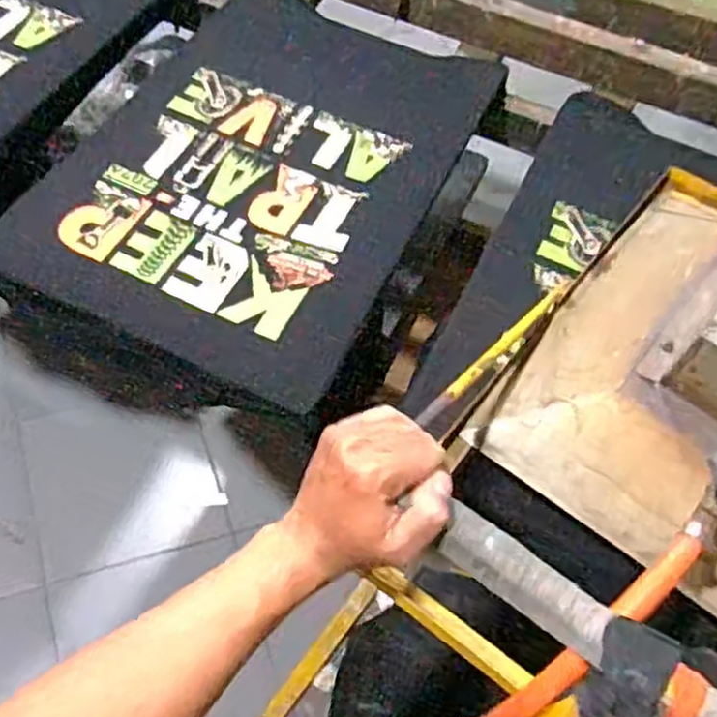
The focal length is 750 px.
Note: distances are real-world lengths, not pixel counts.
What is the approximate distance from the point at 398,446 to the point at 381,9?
0.890m

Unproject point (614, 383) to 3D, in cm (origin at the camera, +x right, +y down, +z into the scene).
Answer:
(20.7, 2.4, 66.0)

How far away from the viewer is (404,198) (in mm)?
908

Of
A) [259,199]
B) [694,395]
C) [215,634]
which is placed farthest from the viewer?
[259,199]

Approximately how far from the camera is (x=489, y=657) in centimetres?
56.0

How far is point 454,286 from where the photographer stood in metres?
0.847

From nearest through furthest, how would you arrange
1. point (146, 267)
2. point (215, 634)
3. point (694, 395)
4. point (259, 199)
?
point (215, 634), point (694, 395), point (146, 267), point (259, 199)

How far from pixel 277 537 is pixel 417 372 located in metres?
0.338

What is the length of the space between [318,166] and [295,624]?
0.883 metres

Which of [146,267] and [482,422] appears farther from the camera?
[146,267]

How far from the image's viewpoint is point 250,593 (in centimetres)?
44.8

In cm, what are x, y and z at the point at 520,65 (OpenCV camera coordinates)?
(21.6, -40.8, 112.3)

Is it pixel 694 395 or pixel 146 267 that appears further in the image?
pixel 146 267

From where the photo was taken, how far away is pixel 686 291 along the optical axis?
0.723 meters

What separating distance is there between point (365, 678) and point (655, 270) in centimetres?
77.1

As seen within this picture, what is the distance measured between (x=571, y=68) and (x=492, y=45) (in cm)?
11.2

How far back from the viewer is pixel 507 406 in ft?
2.241

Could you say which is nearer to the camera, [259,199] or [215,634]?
[215,634]

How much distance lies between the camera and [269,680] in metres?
1.357

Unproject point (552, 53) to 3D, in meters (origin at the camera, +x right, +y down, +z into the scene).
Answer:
(0.255, -0.412, 1.099)

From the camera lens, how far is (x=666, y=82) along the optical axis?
107.3cm

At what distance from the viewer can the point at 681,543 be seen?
20.22 inches

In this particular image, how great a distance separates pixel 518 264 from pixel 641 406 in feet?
0.927
